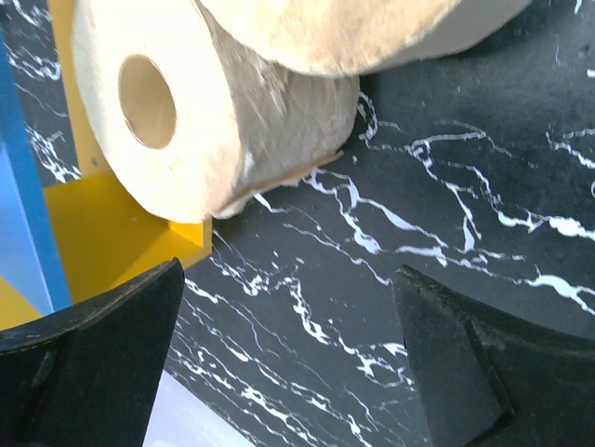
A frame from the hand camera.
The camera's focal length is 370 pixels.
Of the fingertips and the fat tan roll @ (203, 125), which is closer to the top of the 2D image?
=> The fat tan roll @ (203, 125)
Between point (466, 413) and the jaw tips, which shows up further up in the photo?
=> The jaw tips
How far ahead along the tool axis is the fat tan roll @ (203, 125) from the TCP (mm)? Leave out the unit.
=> 42
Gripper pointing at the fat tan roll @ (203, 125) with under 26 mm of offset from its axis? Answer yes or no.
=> No
